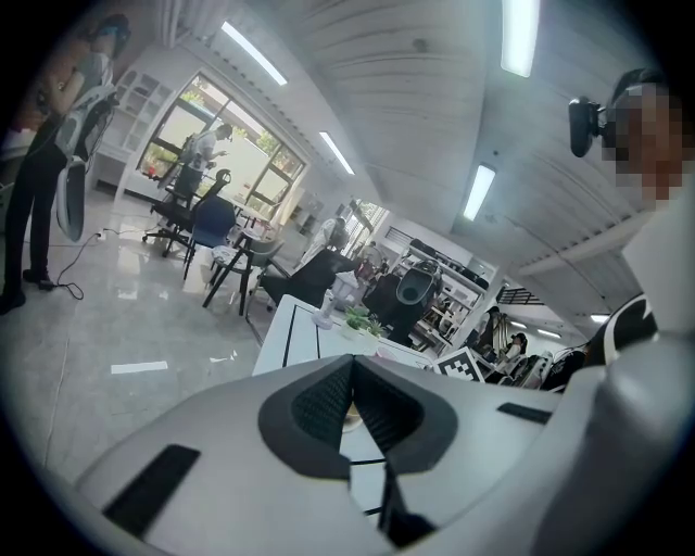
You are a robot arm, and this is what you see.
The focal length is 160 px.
Operator: i need the depth for point 330,253
A) 111 cm B) 1001 cm C) 231 cm D) 481 cm
Robot: A
Operator: Would you say point 247,353 is behind point 274,141, depth-wise, from the camera's view?
A) No B) Yes
Robot: A
Operator: What's the range from the camera to point 443,155?
A) 373 cm B) 177 cm C) 786 cm
Robot: B
Operator: Can you tell if point 281,177 is closer to the camera than point 232,167?
A) Yes B) No
Robot: B
Operator: Check: point 206,299 nearer than 70 cm to camera?
A) Yes B) No
Robot: B
Operator: how far is it point 247,353 to point 274,141
A) 249 cm B) 445 cm C) 798 cm D) 1430 cm
Robot: B
